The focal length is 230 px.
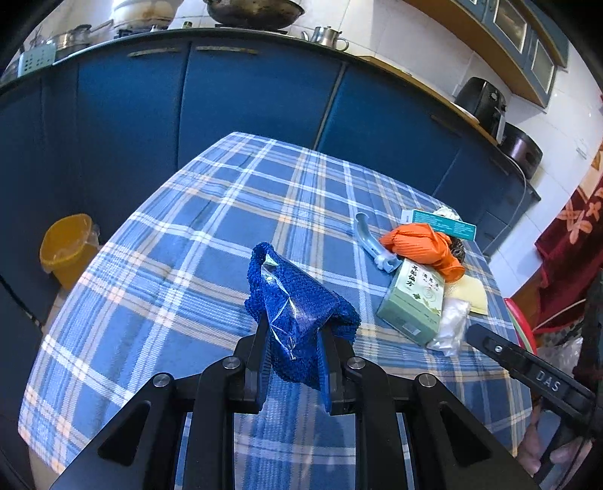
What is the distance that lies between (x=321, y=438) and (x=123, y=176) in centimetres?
79.0

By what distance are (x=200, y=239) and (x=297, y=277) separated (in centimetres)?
12.3

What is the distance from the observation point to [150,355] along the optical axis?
0.120 meters

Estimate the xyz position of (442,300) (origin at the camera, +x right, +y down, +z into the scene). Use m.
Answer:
(0.158, 0.047, 0.212)

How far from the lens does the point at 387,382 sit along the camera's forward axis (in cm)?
6.3

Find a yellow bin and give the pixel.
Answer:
(70, 249)

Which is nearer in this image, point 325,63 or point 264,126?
point 325,63

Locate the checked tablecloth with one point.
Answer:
(196, 264)

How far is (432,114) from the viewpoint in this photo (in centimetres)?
50.3

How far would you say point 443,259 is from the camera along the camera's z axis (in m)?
0.208

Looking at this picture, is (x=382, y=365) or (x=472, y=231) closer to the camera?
(x=382, y=365)

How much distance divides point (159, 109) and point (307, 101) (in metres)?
0.386

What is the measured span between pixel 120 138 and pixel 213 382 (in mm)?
728

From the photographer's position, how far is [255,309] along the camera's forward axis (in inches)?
4.89

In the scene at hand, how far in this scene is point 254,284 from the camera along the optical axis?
0.401 feet

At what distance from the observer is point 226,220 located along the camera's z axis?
0.227 meters

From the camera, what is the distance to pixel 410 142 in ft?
1.890

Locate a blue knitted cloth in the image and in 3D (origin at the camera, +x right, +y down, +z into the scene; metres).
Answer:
(298, 298), at (0.001, 0.019, 0.107)

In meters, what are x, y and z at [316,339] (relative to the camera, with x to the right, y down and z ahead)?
(0.009, 0.036, 0.096)

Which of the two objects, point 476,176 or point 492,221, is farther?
point 492,221
